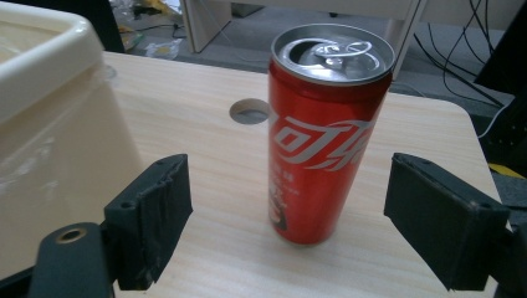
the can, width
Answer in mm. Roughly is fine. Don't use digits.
forty-nine millimetres
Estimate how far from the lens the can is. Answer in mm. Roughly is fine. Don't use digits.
one hundred seventeen millimetres
